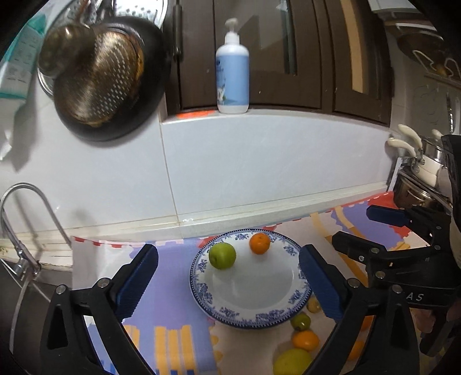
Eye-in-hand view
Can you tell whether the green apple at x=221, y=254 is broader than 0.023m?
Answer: yep
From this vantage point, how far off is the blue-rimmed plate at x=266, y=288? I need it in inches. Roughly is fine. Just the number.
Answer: 10
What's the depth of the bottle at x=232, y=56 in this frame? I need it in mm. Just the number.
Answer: 227
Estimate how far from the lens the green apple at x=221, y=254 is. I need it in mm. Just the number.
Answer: 288
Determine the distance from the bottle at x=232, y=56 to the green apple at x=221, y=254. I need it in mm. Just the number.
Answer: 336
